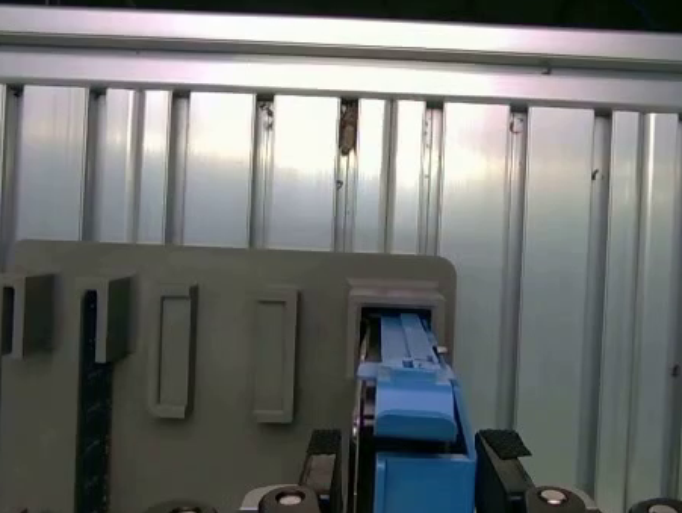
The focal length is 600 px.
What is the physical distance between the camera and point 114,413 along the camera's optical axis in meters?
0.286

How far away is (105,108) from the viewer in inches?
11.44

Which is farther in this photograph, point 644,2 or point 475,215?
point 644,2

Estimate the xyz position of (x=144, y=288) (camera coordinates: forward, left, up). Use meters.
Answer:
(0.280, 0.089, -0.014)

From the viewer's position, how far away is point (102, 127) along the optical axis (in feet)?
0.953

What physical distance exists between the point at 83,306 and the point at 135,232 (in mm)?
47

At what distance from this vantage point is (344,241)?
0.938 feet

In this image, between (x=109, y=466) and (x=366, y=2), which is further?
(x=366, y=2)

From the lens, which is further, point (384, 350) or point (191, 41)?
point (191, 41)

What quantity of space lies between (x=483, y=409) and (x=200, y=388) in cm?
13.1

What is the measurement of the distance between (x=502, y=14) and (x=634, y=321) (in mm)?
932

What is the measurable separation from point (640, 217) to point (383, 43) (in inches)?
5.80

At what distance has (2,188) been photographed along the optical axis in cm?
29.3

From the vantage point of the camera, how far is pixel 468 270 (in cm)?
28.2

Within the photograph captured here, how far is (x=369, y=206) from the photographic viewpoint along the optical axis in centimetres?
28.3

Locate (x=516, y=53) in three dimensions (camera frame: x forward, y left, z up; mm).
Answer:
(272, -82, 95)

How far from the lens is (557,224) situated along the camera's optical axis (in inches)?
10.95

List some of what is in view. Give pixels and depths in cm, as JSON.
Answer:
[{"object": "grey fixture plate", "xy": [229, 270], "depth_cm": 27.9}, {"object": "slatted aluminium counter", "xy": [651, 309], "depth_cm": 27.7}, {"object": "disk", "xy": [422, 512], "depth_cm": 12.5}]
